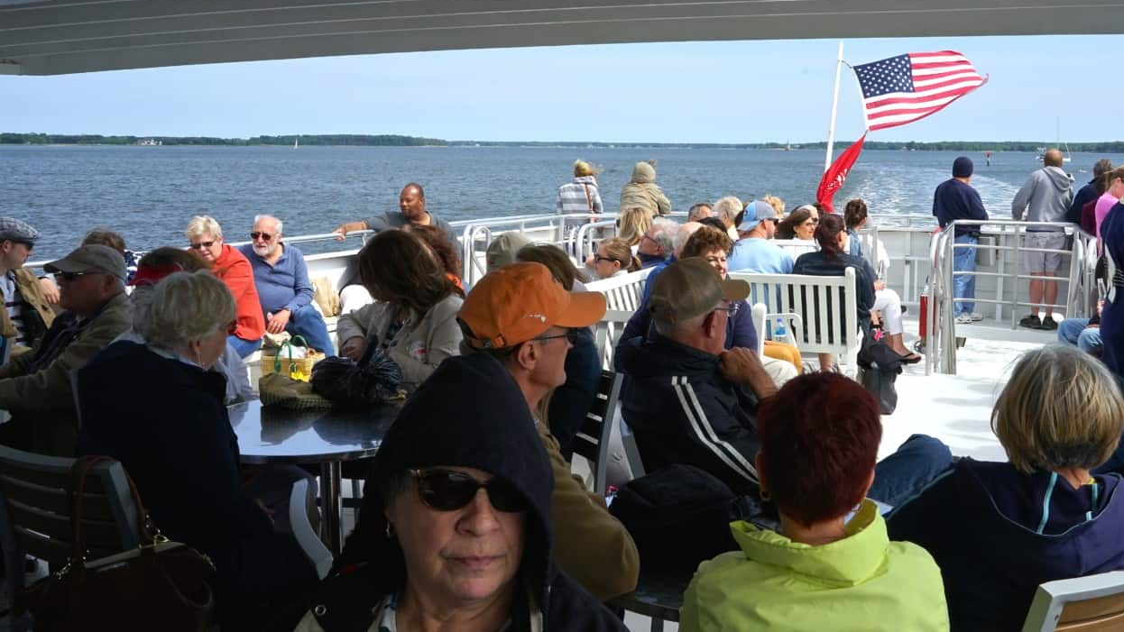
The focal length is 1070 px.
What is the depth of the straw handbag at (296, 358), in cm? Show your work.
Edges: (275, 352), (312, 375)
True size ≈ 16.4 cm
Size in the image = √((312 − 275)² + (375 − 352)²) = 44 px
Distance = focal length × true size ÷ size in the image = 1070 × 16.4 ÷ 44 = 398.8 cm
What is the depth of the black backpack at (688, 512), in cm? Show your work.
Edges: (640, 563), (749, 506)
True size ≈ 27.2 cm
Size in the image = √((749 − 640)² + (563 − 506)²) = 123 px
Distance = focal length × true size ÷ size in the image = 1070 × 27.2 ÷ 123 = 236.6 cm
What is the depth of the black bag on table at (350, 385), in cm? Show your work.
Edges: (310, 385), (400, 377)
True size ≈ 31.1 cm
Size in the image = √((400 − 310)² + (385 − 377)²) = 90 px
Distance = focal length × true size ÷ size in the image = 1070 × 31.1 ÷ 90 = 369.7 cm
